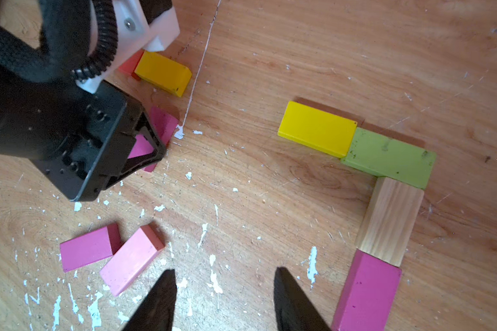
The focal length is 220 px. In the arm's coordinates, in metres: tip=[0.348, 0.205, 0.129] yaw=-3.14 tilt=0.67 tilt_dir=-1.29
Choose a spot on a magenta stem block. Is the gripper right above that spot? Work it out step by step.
Magenta stem block: at (366, 299)
Going straight down, the gripper lands at: (253, 238)
Gap right in the image ≈ 0.090 m
Gap up in the image ≈ -0.038 m
Image right, in the arm's axes = (cos(yaw), sin(yaw)) = (cos(-3.14), sin(-3.14)) = (-1.000, -0.002)
Image up, in the arm's axes = (-sin(yaw), cos(yaw)) = (0.002, -1.000)
Move = gap right × image right + gap up × image up = 0.090 × (-1.000, -0.002) + (-0.038) × (0.002, -1.000) = (-0.090, 0.038) m
Target = tip + move = (0.348, 0.205) + (-0.090, 0.038) = (0.258, 0.243) m
Distance to move = √((-0.090)² + 0.038²) = 0.098 m
Lined up (within 0.02 m)? 0.098 ≥ 0.02, so no
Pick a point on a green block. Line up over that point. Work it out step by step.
Green block: at (389, 156)
Going straight down, the gripper lands at: (253, 238)
Gap right in the image ≈ 0.114 m
Gap up in the image ≈ 0.068 m
Image right, in the arm's axes = (cos(yaw), sin(yaw)) = (cos(-3.14), sin(-3.14)) = (-1.000, -0.002)
Image up, in the arm's axes = (-sin(yaw), cos(yaw)) = (0.002, -1.000)
Move = gap right × image right + gap up × image up = 0.114 × (-1.000, -0.002) + 0.068 × (0.002, -1.000) = (-0.114, -0.068) m
Target = tip + move = (0.348, 0.205) + (-0.114, -0.068) = (0.234, 0.137) m
Distance to move = √((-0.114)² + (-0.068)²) = 0.133 m
Lined up before the move (within 0.02 m)? 0.133 ≥ 0.02, so no
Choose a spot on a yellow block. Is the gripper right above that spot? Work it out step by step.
Yellow block: at (317, 127)
Going straight down, the gripper lands at: (253, 238)
Gap right in the image ≈ 0.060 m
Gap up in the image ≈ 0.093 m
Image right, in the arm's axes = (cos(yaw), sin(yaw)) = (cos(-3.14), sin(-3.14)) = (-1.000, -0.002)
Image up, in the arm's axes = (-sin(yaw), cos(yaw)) = (0.002, -1.000)
Move = gap right × image right + gap up × image up = 0.060 × (-1.000, -0.002) + 0.093 × (0.002, -1.000) = (-0.060, -0.093) m
Target = tip + move = (0.348, 0.205) + (-0.060, -0.093) = (0.288, 0.112) m
Distance to move = √((-0.060)² + (-0.093)²) = 0.111 m
Lined up (within 0.02 m)? 0.111 ≥ 0.02, so no
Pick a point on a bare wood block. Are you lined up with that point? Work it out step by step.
Bare wood block: at (390, 220)
Going straight down, the gripper lands at: (253, 238)
Gap right in the image ≈ 0.112 m
Gap up in the image ≈ 0.019 m
Image right, in the arm's axes = (cos(yaw), sin(yaw)) = (cos(-3.14), sin(-3.14)) = (-1.000, -0.002)
Image up, in the arm's axes = (-sin(yaw), cos(yaw)) = (0.002, -1.000)
Move = gap right × image right + gap up × image up = 0.112 × (-1.000, -0.002) + 0.019 × (0.002, -1.000) = (-0.112, -0.019) m
Target = tip + move = (0.348, 0.205) + (-0.112, -0.019) = (0.236, 0.186) m
Distance to move = √((-0.112)² + (-0.019)²) = 0.114 m
Lined up (within 0.02 m)? 0.114 ≥ 0.02, so no
